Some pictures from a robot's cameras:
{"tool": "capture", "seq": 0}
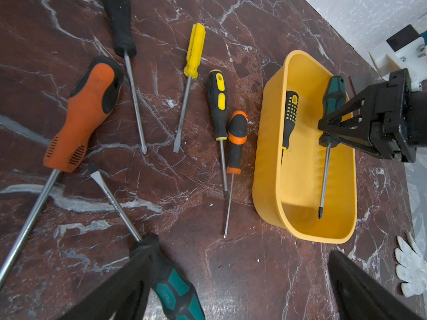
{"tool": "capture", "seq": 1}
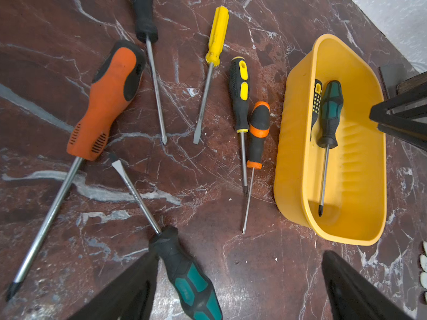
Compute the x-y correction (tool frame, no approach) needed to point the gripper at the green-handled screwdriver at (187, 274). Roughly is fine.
0.04 m left; 0.06 m down
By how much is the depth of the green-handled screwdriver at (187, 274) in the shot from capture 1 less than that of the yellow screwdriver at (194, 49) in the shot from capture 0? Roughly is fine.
0.07 m
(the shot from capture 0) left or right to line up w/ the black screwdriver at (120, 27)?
left
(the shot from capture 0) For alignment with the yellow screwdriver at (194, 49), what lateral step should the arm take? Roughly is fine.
0.05 m left
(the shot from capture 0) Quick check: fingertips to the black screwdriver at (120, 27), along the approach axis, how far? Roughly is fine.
0.15 m
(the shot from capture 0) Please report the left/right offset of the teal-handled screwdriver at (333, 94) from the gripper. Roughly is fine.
0.14 m right
